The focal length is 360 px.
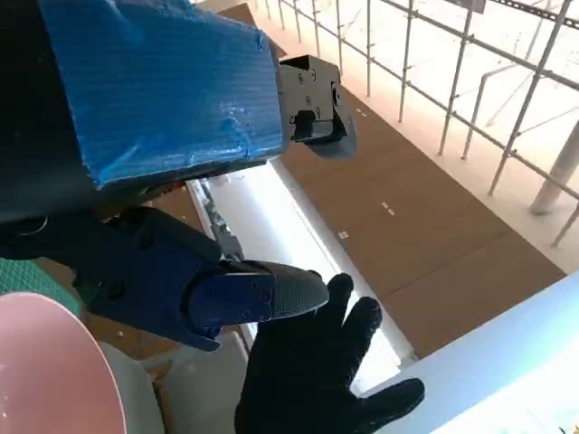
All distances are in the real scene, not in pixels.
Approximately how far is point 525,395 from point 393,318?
784 millimetres

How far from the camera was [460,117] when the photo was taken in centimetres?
255.9

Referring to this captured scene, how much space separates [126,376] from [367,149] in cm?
187.5

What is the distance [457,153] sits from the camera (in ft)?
8.22

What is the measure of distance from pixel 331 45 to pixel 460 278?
283.7cm

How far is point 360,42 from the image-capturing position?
330.9cm

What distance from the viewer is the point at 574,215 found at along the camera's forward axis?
76.76 inches

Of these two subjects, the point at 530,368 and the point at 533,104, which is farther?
the point at 533,104

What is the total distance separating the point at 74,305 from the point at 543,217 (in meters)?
2.36

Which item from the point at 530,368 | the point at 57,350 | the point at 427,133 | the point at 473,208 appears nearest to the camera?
the point at 57,350

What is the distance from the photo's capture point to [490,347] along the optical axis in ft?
2.76

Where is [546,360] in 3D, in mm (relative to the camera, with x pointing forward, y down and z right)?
(799, 321, 588)

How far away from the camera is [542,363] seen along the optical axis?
79.8 centimetres

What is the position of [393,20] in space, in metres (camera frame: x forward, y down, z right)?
(2.963, -1.677, 0.890)

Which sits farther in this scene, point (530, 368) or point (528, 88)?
point (528, 88)

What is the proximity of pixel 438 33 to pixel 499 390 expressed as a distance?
264.9cm

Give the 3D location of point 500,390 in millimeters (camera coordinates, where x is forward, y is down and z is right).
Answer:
(780, 380, 472)

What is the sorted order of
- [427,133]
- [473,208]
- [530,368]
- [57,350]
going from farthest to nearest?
[427,133] → [473,208] → [530,368] → [57,350]

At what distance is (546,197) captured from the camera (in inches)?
79.69

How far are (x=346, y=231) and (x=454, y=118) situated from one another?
1408mm

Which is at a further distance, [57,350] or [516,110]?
[516,110]

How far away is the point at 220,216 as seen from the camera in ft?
8.43

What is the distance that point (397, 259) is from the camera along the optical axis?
179.4 centimetres
